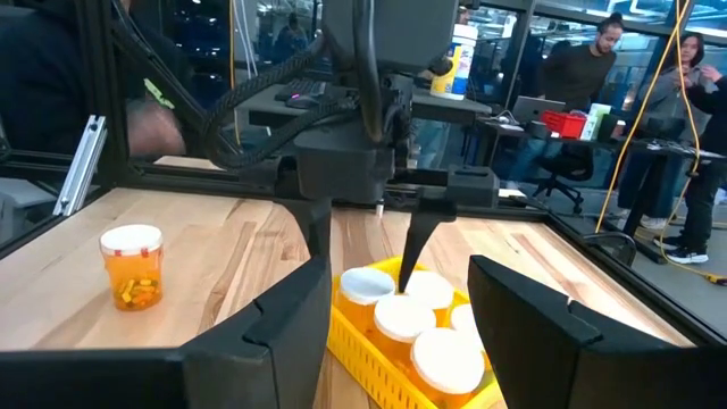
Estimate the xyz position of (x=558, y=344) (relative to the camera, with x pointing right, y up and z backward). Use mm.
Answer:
(33, -24, -63)

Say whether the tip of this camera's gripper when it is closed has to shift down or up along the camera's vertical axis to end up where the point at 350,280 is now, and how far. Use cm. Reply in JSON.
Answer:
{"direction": "down", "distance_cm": 4.3}

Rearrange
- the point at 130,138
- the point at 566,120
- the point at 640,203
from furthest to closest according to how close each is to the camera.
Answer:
the point at 640,203
the point at 566,120
the point at 130,138

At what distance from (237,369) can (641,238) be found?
3437 mm

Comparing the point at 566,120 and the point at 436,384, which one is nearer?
the point at 436,384

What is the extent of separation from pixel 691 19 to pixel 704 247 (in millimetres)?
2149

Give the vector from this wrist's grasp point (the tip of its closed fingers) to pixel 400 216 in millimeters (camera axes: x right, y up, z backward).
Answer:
(39, -1, -497)

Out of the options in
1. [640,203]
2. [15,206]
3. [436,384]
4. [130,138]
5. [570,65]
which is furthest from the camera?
[640,203]

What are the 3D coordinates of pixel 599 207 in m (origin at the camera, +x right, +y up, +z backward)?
(1.835, -0.024, -2.936)

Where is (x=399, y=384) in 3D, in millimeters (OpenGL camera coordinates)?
(18, -115, -234)

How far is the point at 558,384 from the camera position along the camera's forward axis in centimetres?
6.4

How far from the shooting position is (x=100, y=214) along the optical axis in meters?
0.48

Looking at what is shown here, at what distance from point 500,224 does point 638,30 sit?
3789 mm

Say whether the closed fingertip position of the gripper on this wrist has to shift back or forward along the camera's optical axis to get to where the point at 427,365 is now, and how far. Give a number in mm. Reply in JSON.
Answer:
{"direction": "forward", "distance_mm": 118}

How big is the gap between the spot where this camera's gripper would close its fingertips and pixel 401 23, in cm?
11.2

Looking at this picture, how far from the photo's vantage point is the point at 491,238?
22.74 inches

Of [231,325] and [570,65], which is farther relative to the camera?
[570,65]

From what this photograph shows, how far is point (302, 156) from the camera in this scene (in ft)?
0.64

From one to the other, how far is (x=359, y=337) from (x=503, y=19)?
367.8cm

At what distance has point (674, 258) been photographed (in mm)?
2542

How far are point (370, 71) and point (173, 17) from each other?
11.774 feet

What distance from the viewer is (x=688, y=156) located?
2.31m

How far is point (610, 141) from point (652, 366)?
267.0cm

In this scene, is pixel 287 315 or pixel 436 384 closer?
pixel 287 315

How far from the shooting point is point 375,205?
0.61m

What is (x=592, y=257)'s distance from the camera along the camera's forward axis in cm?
55.0

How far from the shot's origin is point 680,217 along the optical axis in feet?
8.90
